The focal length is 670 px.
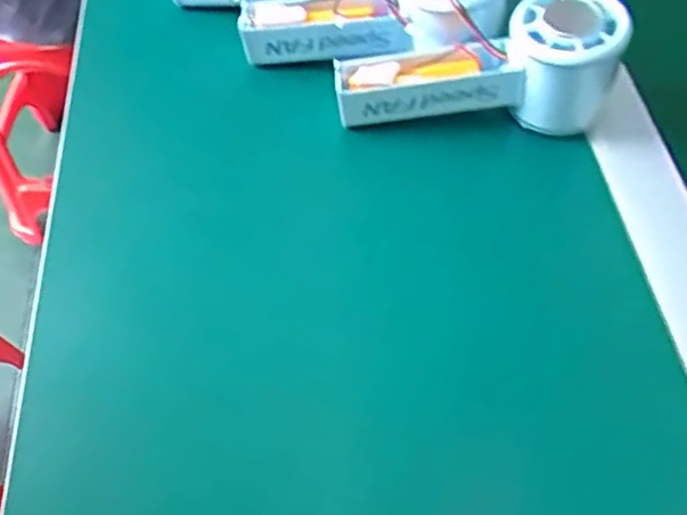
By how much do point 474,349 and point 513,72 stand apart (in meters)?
0.259

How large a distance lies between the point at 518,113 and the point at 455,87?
0.044 metres

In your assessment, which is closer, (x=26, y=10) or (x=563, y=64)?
(x=563, y=64)

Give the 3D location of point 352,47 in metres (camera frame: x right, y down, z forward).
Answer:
(0.005, -0.123, 0.391)

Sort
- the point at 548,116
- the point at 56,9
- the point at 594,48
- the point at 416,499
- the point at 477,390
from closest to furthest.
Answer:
the point at 594,48
the point at 548,116
the point at 477,390
the point at 416,499
the point at 56,9

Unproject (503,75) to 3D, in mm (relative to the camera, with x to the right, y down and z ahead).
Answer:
(83, -95, 351)

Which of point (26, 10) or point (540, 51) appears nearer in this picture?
point (540, 51)

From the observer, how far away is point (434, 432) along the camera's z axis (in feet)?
2.008

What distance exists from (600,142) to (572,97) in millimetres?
44

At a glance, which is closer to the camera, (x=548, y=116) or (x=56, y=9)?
(x=548, y=116)

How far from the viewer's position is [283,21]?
39.3 cm

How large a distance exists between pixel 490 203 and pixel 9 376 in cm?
97.4

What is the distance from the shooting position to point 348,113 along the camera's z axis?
1.222 ft

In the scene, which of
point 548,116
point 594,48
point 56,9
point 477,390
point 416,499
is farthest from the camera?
point 56,9

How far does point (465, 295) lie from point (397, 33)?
217 mm

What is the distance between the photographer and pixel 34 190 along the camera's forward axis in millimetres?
1146

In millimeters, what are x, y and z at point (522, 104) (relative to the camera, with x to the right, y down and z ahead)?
(98, -84, 368)

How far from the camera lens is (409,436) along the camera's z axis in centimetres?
62.1

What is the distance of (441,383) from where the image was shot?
595mm

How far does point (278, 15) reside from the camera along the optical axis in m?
0.395

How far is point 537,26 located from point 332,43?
11.5cm

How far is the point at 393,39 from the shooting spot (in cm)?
37.7

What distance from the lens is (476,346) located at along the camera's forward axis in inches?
21.16
